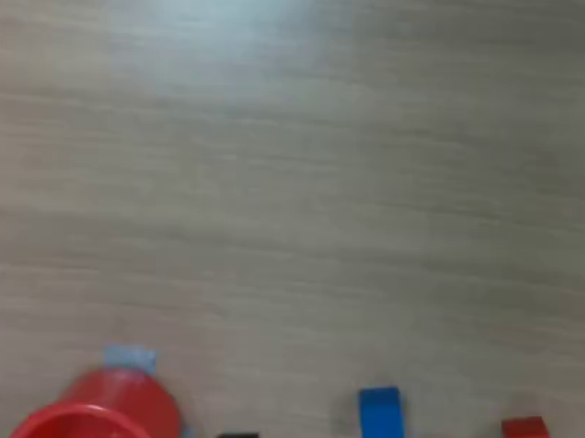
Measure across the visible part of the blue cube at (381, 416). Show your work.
Real size ≈ 2.5 cm
Opposite edges: (360, 419), (402, 415)
Size in pixels = sqrt((402 - 360)^2 + (419 - 415)^2) = 42 px
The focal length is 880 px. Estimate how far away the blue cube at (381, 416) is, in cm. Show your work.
Distance from the camera = focal length * real size / size in pixels = 880 * 2.5 / 42 = 52.4 cm
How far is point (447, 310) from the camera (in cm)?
54.3
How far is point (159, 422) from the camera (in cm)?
51.1
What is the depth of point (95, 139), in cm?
53.4
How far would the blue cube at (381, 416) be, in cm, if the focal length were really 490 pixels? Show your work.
Distance from the camera = focal length * real size / size in pixels = 490 * 2.5 / 42 = 29.2 cm
